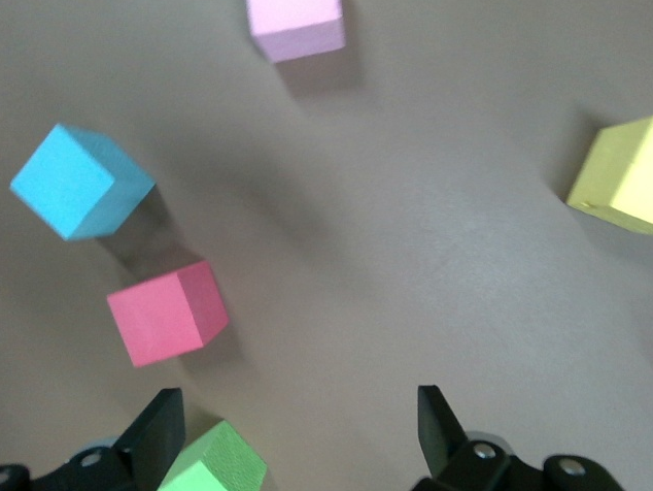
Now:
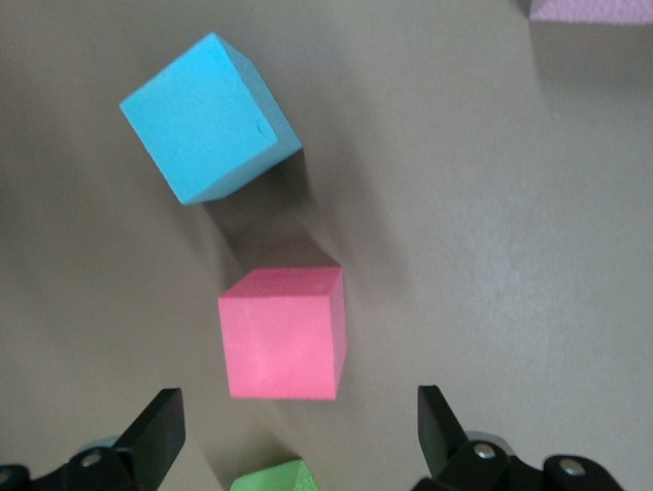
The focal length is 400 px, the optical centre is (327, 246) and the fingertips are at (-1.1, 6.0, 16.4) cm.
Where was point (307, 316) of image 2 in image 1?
[167, 292]
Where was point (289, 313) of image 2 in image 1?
[155, 293]
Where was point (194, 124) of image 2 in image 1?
[59, 184]
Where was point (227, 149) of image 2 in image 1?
[84, 195]
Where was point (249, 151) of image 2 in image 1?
[98, 194]
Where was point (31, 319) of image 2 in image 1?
out of view
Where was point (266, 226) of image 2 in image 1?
[148, 246]
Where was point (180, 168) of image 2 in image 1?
[58, 215]
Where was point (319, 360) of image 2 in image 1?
[184, 321]
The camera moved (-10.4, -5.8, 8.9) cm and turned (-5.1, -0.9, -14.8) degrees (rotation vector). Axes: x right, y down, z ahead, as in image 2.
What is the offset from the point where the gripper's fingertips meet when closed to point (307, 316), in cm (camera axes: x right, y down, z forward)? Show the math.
Same point in image 1: (167, 292)
Lens distortion: small
With the camera's turn undone = (167, 292) rotated by (5.1, 0.9, 14.8) degrees = (173, 215)
Disparity in x = 173 - 307 = -134 px
Pixels from centre = 173 - 327 = -154 px
Depth = (focal length * move right - pixels from centre * move ahead) / disparity = (400 * (-10.4) - (-154) * 8.9) / (-134) = (-4160 - (-1370.6)) / (-134) = -2789.4 / (-134) = 20.8 cm
Right of the camera = (x - centre x) * depth / focal length = (307 - 327) * 20.8 / 400 = -1.0 cm
Down from the camera = (y - centre y) * depth / focal length = (316 - 246) * 20.8 / 400 = 3.6 cm
Offset = (right, down, depth) - fingertips = (-1.0, 3.6, 20.8) - (-1.1, 6.0, 16.4) = (0.1, -2.4, 4.4) cm
Is that point where the fingertips would close? no
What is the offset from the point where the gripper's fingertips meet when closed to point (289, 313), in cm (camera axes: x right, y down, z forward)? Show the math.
Same point in image 1: (155, 293)
Lens distortion: small
With the camera's turn undone = (155, 293) rotated by (5.1, 0.9, 14.8) degrees = (161, 213)
Disparity in x = 161 - 289 = -128 px
Pixels from centre = 161 - 327 = -166 px
Depth = (focal length * move right - pixels from centre * move ahead) / disparity = (400 * (-10.4) - (-166) * 8.9) / (-128) = (-4160 - (-1477.4)) / (-128) = -2682.6 / (-128) = 21.0 cm
Right of the camera = (x - centre x) * depth / focal length = (289 - 327) * 21.0 / 400 = -2.0 cm
Down from the camera = (y - centre y) * depth / focal length = (313 - 246) * 21.0 / 400 = 3.5 cm
Offset = (right, down, depth) - fingertips = (-2.0, 3.5, 21.0) - (-1.1, 6.0, 16.4) = (-0.9, -2.5, 4.6) cm
Is that point where the fingertips would close? no
